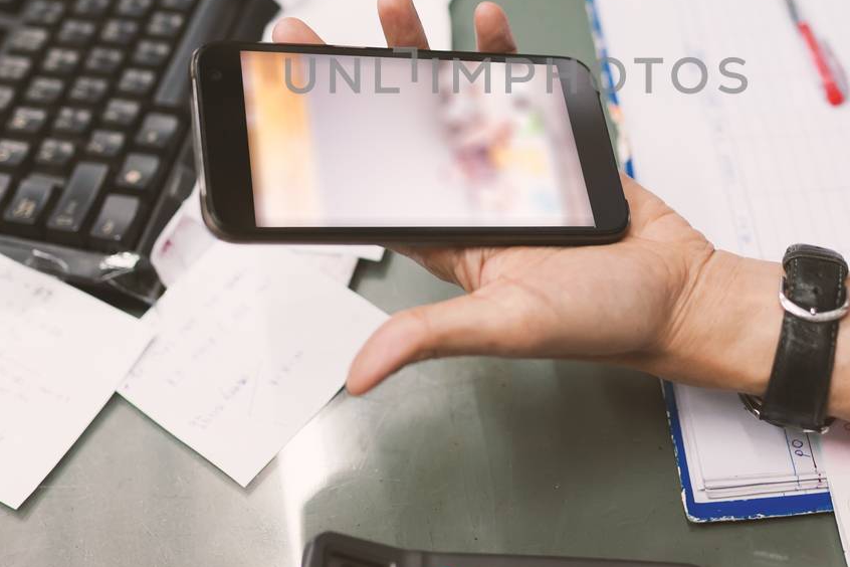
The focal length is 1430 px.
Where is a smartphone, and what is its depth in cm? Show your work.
Location: (402, 146)
Edge pixels: (196, 133), (614, 165)
Apparent size = sqrt((614 - 196)^2 + (165 - 133)^2) = 419 px
Real size: about 15.4 cm
Distance from the camera = focal length * real size / apparent size = 1430 * 15.4 / 419 = 52.6 cm
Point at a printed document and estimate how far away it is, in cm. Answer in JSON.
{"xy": [2, 374], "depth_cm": 53.1}
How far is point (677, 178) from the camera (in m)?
0.58
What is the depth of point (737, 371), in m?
0.51
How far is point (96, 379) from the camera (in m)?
0.53
